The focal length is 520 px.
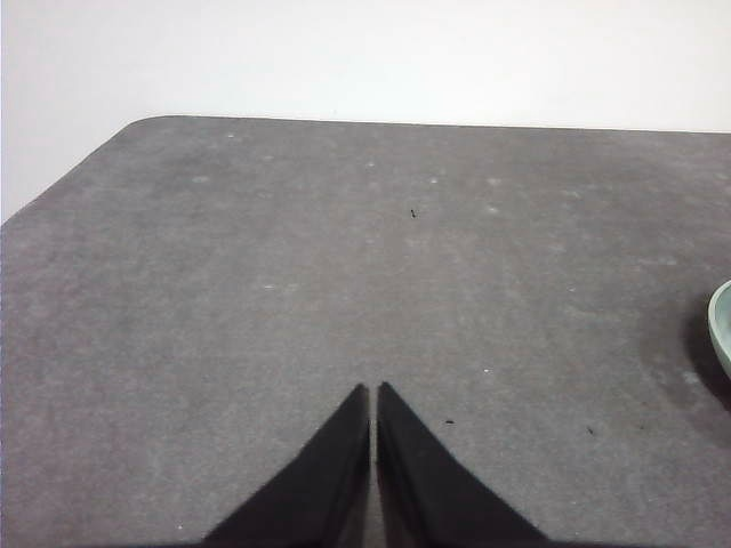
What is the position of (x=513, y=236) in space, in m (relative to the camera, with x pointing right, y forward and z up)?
(0.118, 0.441, 0.032)

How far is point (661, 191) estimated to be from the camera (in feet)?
1.763

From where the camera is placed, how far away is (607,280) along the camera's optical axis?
39.0 cm

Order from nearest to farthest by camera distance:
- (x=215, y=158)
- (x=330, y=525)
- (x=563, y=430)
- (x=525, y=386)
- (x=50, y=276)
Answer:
(x=330, y=525), (x=563, y=430), (x=525, y=386), (x=50, y=276), (x=215, y=158)

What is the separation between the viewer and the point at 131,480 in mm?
233

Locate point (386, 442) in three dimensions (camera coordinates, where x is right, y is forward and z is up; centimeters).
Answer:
(0.2, 9.7, -3.1)

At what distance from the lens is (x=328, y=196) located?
19.31 inches

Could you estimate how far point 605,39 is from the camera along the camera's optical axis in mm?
643

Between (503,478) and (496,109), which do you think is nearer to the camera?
(503,478)

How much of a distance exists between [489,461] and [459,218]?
0.259 meters

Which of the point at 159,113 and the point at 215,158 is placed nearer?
the point at 215,158

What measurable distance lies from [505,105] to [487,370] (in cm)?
48.0

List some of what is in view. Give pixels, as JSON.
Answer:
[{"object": "green plate", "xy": [722, 325]}]

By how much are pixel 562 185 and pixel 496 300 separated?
0.235 m

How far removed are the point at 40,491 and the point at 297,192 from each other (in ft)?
1.084

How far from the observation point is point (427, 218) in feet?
1.518

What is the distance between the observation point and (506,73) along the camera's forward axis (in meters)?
0.659

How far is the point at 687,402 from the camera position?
0.948 ft
